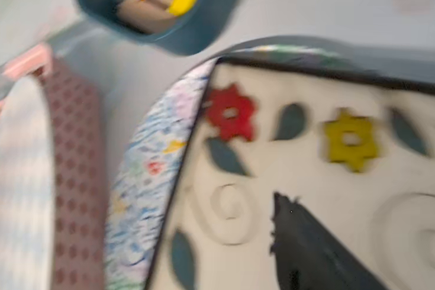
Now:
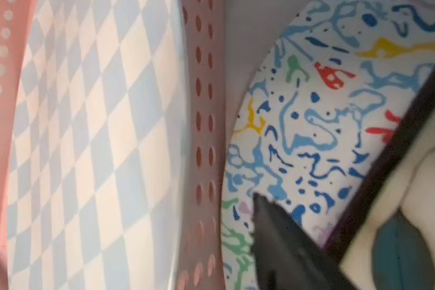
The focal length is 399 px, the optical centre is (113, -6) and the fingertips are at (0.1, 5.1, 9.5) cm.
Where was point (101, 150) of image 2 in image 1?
[25, 239]
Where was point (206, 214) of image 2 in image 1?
[92, 268]
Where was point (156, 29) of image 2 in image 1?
[45, 153]
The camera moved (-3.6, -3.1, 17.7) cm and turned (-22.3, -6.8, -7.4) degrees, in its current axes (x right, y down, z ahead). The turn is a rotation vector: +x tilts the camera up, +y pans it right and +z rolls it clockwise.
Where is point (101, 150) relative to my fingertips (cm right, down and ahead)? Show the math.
In image 1: (25, 239)
Lens distortion: small, but non-square pixels can throw off triangulation
Estimated depth ~ 18.6 cm
Right of the camera ~ -0.5 cm
Down from the camera ~ 6.8 cm
From the fingertips = (right, down, depth) - fingertips = (-0.5, 6.8, 18.6) - (0.1, 5.1, 9.5) = (-0.6, 1.7, 9.1) cm
If I closed now, would that point be between the fingertips? no
